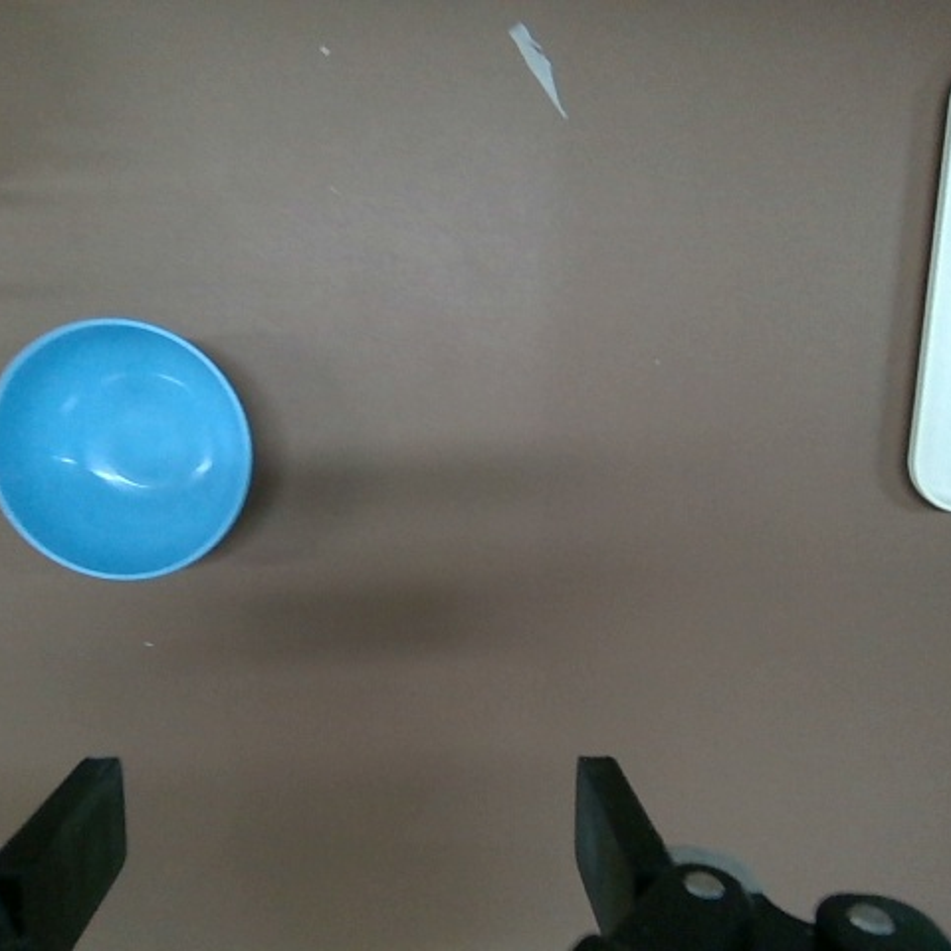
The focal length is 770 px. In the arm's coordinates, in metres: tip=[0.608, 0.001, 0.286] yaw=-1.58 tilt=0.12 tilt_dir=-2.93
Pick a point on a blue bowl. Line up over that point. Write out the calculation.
Blue bowl: pixel (117, 450)
Where the gripper would land: (370, 489)
Error right in the image ≈ -0.141 m
Error up in the image ≈ 0.029 m
Image right, in the arm's axes = (cos(yaw), sin(yaw)) = (cos(-1.58), sin(-1.58)) = (-0.009, -1.000)
Image up, in the arm's axes = (-sin(yaw), cos(yaw)) = (1.000, -0.009)
Move = error right × image right + error up × image up = -0.141 × (-0.009, -1.000) + 0.029 × (1.000, -0.009) = (0.030, 0.141) m
New position = tip + move = (0.608, 0.001) + (0.030, 0.141) = (0.638, 0.142) m
Distance to move = √(0.030² + 0.141²) = 0.144 m
Lined up before the move (within 0.02 m)? 0.144 ≥ 0.02, so no
